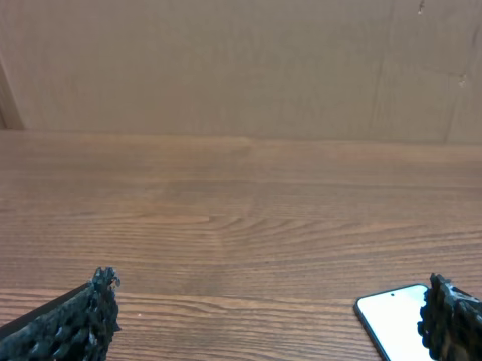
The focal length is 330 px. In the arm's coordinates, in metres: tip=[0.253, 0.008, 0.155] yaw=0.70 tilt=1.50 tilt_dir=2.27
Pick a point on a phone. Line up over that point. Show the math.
Phone: at (388, 310)
Where the gripper would land: below the picture
Error right in the picture ≈ 0.105 m
Error up in the picture ≈ 0.123 m
Picture right, in the arm's axes = (cos(yaw), sin(yaw)) = (cos(0.70), sin(0.70)) = (0.765, 0.644)
Picture up, in the arm's axes = (-sin(yaw), cos(yaw)) = (-0.644, 0.765)
Move = error right × picture right + error up × picture up = 0.105 × (0.765, 0.644) + 0.123 × (-0.644, 0.765) = (0.001, 0.162) m
New position = tip + move = (0.253, 0.008) + (0.001, 0.162) = (0.254, 0.170) m
Distance to move = √(0.001² + 0.162²) = 0.162 m
Already lined up (within 0.02 m)? 0.162 ≥ 0.02, so no
